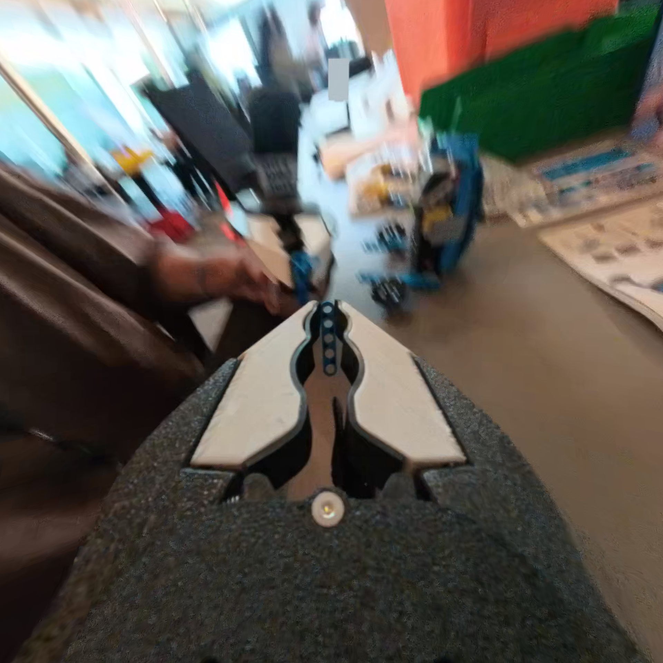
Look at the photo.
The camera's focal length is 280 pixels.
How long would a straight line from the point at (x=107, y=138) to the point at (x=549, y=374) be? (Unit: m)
5.302 m

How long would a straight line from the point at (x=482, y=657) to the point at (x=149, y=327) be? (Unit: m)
0.444 m

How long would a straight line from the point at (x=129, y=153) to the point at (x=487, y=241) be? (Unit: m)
3.764 m

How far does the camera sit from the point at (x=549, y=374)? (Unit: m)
0.208 m

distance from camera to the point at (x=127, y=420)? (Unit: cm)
29.7 cm

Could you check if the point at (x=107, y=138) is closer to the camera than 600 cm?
yep

